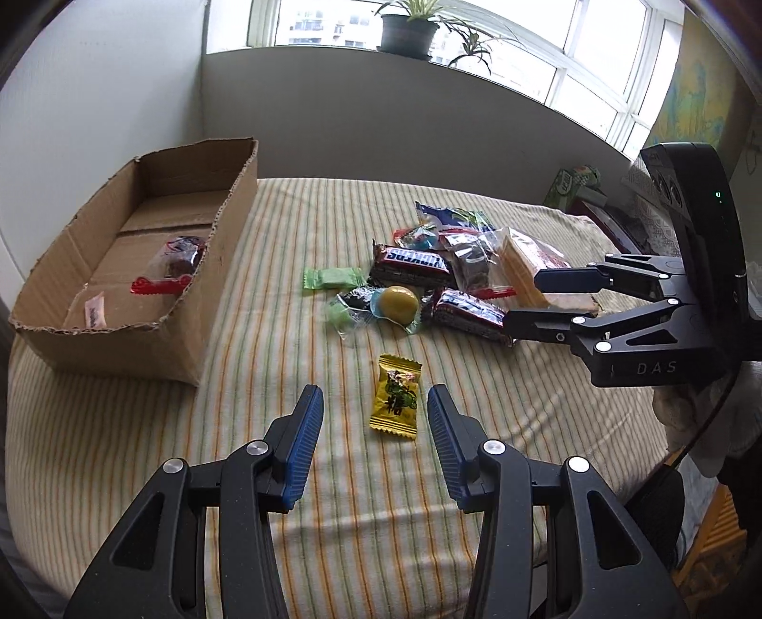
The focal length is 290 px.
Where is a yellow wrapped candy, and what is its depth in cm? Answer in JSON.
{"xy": [396, 402], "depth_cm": 16.0}
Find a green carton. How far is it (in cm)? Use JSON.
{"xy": [571, 183], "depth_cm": 73.9}
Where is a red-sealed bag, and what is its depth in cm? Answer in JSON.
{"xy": [176, 260], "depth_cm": 15.5}
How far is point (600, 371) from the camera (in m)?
0.10
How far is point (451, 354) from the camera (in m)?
0.20
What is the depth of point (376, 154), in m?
0.70
